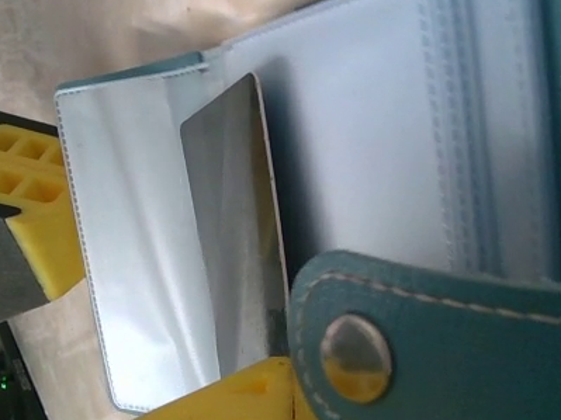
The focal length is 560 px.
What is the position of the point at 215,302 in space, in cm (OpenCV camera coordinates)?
(-1.5, 2.1, 12.7)

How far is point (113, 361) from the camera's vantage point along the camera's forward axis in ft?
0.532

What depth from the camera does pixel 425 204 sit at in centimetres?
7.7

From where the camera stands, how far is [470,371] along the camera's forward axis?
54 millimetres

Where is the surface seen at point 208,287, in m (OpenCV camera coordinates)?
(-0.016, 0.018, 0.129)

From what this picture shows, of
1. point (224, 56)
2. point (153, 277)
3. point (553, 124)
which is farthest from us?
point (153, 277)

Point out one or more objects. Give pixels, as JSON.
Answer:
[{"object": "clear sleeve", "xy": [131, 243]}]

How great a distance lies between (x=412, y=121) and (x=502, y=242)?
0.020m

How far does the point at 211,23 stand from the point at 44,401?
38.8 centimetres

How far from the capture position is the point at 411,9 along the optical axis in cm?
7.3

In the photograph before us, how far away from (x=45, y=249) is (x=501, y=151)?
145mm

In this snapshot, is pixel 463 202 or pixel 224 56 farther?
pixel 224 56

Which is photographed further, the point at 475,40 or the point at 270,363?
the point at 270,363

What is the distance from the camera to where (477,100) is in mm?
69

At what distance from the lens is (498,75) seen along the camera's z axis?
67mm

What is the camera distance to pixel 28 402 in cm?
44.9

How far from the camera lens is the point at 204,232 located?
127 mm

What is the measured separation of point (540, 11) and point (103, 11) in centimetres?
17.2
